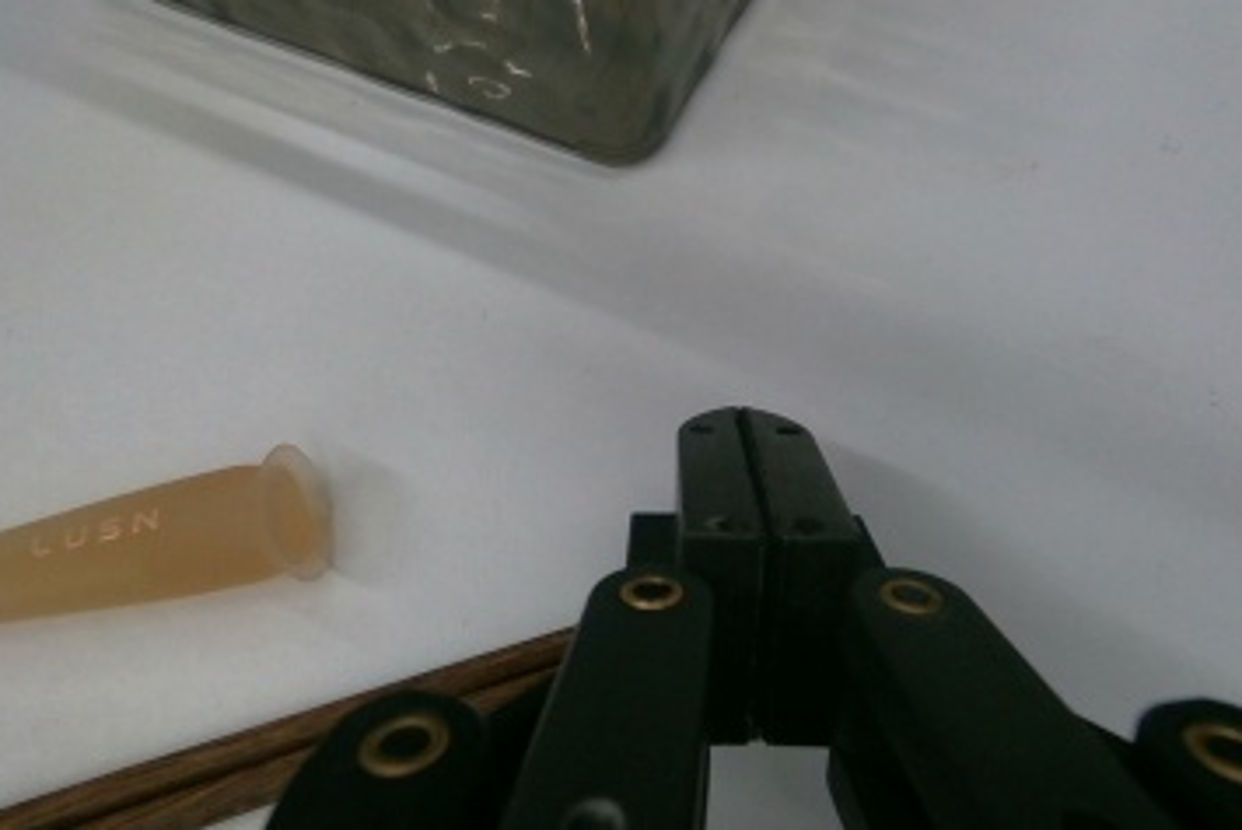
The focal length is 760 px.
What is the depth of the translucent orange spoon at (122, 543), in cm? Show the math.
Physical size ~ 1.6 cm
Endpoints: (115, 497), (132, 604)
Size in pixels = sqrt((132 - 115)**2 + (604 - 497)**2) = 108 px
Distance = focal length * physical size / size in pixels = 760 * 1.6 / 108 = 11.3 cm
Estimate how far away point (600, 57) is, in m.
0.13
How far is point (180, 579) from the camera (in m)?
0.11
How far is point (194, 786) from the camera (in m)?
0.11
